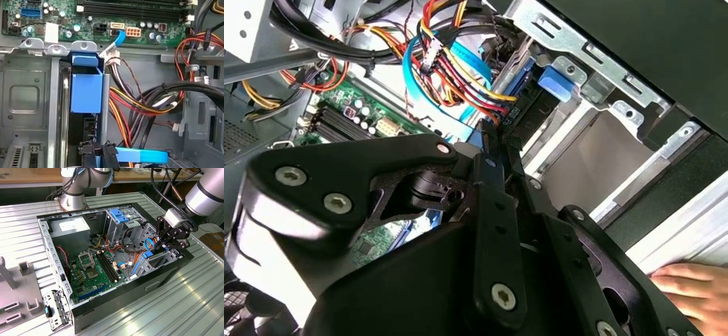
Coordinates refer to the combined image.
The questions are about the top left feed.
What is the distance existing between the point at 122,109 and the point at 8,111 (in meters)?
0.141

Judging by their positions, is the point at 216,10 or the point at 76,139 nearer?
the point at 76,139

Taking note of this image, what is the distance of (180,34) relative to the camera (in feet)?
1.102

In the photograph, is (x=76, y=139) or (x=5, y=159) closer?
(x=76, y=139)

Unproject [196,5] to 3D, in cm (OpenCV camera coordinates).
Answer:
(10.6, -9.9, 31.9)

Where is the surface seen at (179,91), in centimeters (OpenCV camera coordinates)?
(8.0, 0.9, 31.5)

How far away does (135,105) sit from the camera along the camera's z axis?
26.3cm

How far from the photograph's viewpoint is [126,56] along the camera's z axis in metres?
0.329

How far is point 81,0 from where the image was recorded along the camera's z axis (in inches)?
10.82

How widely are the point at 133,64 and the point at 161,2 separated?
3.41 inches

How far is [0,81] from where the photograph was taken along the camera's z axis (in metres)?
0.292

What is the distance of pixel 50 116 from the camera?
6.51 inches

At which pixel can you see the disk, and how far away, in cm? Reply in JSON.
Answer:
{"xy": [85, 91], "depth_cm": 16.7}

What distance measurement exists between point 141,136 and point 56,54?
222 millimetres

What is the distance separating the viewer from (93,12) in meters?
0.295

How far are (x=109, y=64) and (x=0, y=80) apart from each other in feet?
0.448

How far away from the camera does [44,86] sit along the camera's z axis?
30.7 cm

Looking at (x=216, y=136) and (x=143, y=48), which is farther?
(x=216, y=136)
